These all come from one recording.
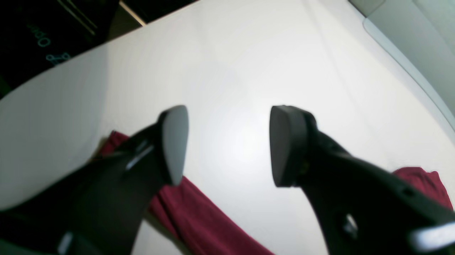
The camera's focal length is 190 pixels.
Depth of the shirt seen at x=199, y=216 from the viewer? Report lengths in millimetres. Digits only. 207
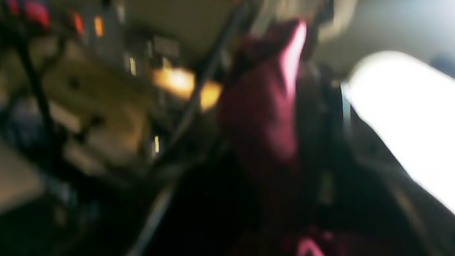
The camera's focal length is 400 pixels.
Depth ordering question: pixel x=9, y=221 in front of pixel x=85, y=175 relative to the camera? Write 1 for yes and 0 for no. 1
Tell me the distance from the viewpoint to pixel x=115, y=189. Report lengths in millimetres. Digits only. 1340
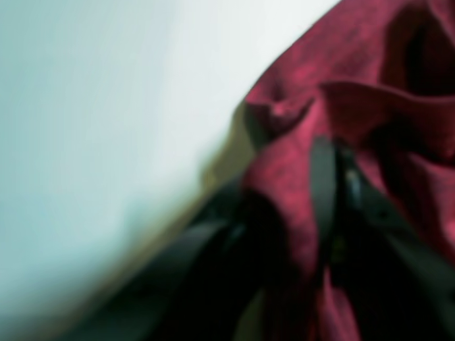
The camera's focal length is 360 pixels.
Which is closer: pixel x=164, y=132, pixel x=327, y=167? pixel x=327, y=167
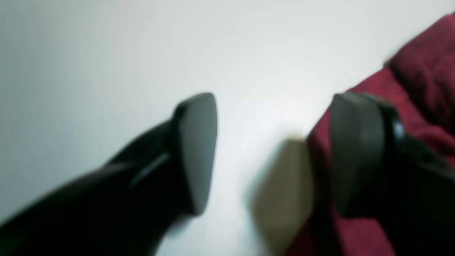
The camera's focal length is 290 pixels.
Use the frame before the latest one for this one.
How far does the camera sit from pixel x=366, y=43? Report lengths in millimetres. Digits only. 113
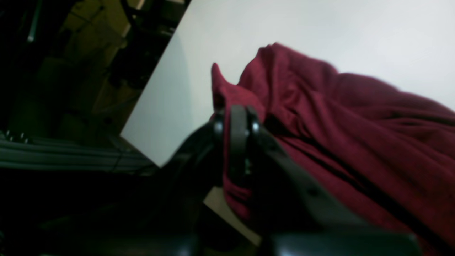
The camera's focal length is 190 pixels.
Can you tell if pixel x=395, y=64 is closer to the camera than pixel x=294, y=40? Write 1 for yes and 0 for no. 1
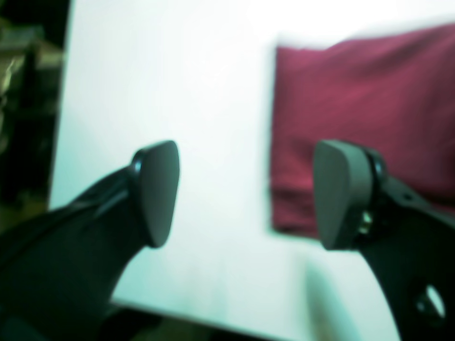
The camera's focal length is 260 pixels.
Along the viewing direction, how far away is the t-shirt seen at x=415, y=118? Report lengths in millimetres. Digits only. 168
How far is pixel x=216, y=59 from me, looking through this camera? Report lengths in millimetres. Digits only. 240
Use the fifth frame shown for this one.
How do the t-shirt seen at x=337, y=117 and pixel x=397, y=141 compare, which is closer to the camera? pixel x=397, y=141
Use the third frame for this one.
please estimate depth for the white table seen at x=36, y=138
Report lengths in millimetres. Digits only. 131
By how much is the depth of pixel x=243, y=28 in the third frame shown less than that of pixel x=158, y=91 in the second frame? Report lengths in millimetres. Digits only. 965
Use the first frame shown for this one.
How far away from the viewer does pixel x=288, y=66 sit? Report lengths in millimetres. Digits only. 357
